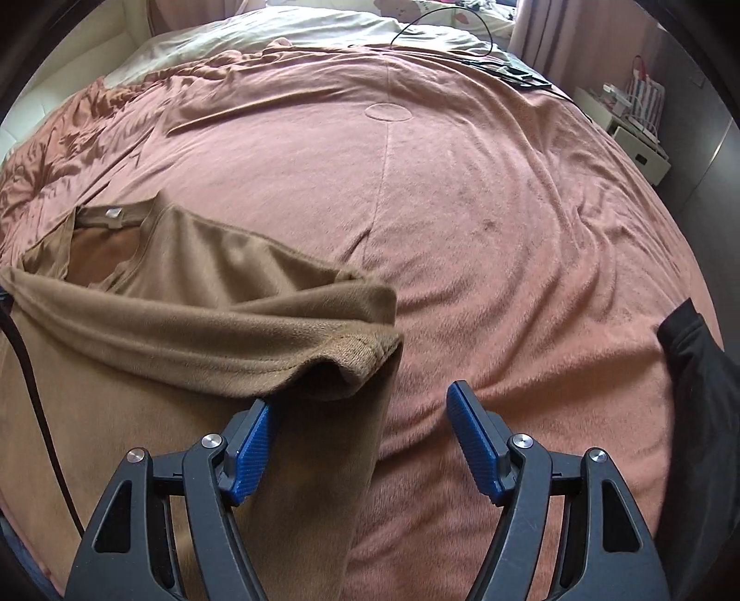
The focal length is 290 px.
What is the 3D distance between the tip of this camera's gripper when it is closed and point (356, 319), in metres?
0.038

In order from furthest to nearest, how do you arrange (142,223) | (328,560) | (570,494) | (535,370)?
(142,223)
(535,370)
(328,560)
(570,494)

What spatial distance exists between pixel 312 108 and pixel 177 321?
0.310m

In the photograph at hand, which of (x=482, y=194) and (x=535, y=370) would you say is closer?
(x=535, y=370)

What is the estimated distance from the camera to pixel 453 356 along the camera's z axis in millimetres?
149

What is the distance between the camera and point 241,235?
18.6cm

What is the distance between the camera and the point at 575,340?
160 mm

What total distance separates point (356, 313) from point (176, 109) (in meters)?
0.527

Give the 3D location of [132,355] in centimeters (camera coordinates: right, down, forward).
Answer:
(-15.5, 2.8, 14.3)

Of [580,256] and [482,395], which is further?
[580,256]

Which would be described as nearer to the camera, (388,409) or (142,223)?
(388,409)

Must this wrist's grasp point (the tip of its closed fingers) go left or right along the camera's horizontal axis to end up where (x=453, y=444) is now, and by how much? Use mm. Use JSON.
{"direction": "right", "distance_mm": 40}

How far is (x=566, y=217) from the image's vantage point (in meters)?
0.221

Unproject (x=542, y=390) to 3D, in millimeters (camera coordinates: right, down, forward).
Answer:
(99, 45, 142)

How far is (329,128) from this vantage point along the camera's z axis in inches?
11.04

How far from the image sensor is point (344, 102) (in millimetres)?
301

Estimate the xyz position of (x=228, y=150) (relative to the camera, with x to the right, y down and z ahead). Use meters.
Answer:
(-0.161, -0.185, 0.270)

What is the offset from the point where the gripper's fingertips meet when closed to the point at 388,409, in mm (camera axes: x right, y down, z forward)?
(8, 11, 9)

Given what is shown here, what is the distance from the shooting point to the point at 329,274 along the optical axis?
0.169 meters

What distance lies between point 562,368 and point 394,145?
249mm

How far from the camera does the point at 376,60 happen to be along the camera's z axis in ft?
1.130

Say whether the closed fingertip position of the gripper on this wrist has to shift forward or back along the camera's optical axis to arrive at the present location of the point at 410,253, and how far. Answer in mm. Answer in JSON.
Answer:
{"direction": "forward", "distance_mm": 57}

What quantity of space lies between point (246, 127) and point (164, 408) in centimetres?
33.0

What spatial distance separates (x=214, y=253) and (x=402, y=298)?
134 millimetres

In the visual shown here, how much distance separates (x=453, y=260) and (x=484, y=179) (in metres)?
0.116

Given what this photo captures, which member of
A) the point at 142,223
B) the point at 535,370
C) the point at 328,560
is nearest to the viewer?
the point at 328,560

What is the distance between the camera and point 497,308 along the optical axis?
166mm
